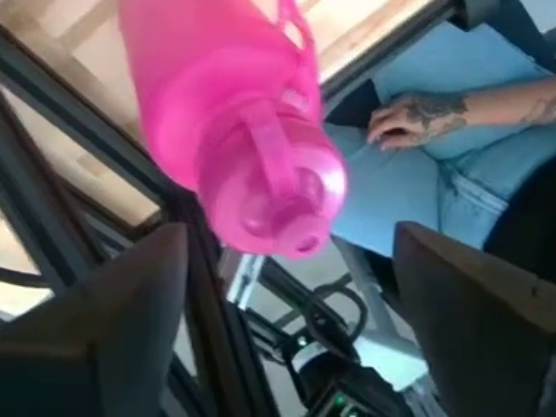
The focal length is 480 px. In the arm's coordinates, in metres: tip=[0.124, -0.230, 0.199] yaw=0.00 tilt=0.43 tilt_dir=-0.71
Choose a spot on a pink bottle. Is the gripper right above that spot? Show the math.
Pink bottle: pixel (226, 76)
Where the gripper would land: (241, 148)
Error right in the picture ≈ 0.008 m (measured in the arm's xy plane; from this camera angle, the point appears left of the landing spot)
Error up in the picture ≈ 0.004 m
Picture right, in the arm's axes = (cos(yaw), sin(yaw)) = (cos(0.00), sin(0.00)) = (1.000, 0.000)
Picture up, in the arm's axes = (-sin(yaw), cos(yaw)) = (0.000, 1.000)
Move = error right * picture right + error up * picture up = 0.008 * (1.000, 0.000) + 0.004 * (0.000, 1.000) = (0.008, 0.004) m
New position = tip + move = (0.124, -0.230) + (0.008, 0.004) = (0.132, -0.226) m
Distance to move = sqrt(0.008^2 + 0.004^2) = 0.009 m
Lined up (within 0.02 m)? 0.009 < 0.02, so yes
